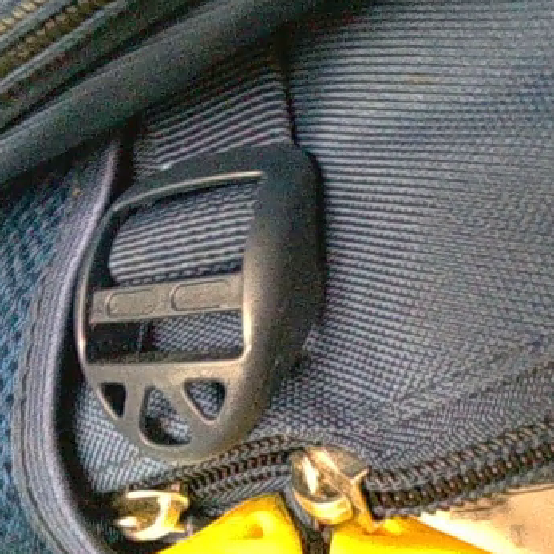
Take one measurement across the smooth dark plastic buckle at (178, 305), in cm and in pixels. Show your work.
True size ≈ 3.6 cm
Edge pixels: (75, 309), (320, 300)
Apparent size = √((320 - 75)² + (309 - 300)²) = 245 px
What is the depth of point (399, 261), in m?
0.079
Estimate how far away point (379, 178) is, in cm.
8.2
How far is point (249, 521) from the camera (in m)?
0.082
